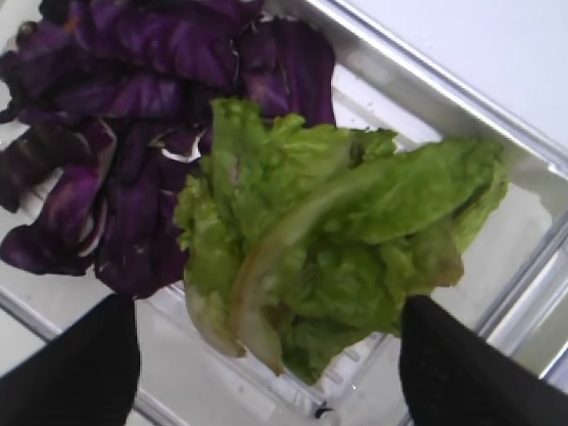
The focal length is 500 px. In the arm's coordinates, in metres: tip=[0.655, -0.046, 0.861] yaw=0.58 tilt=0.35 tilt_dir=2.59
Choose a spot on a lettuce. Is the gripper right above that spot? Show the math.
Lettuce: pixel (333, 237)
Spot straight below the gripper: (290, 285)
Error right in the image ≈ 0.015 m
Error up in the image ≈ 0.017 m
Image right, in the arm's axes = (cos(yaw), sin(yaw)) = (cos(0.58), sin(0.58)) = (0.836, 0.548)
Image up, in the arm's axes = (-sin(yaw), cos(yaw)) = (-0.548, 0.836)
Move = error right · image right + error up · image up = 0.015 · (0.836, 0.548) + 0.017 · (-0.548, 0.836) = (0.003, 0.022) m
New position = tip + move = (0.655, -0.046) + (0.003, 0.022) = (0.658, -0.024) m
Length of the move = √(0.003² + 0.022²) = 0.022 m
Lined up (within 0.02 m)? 0.022 ≥ 0.02, so no
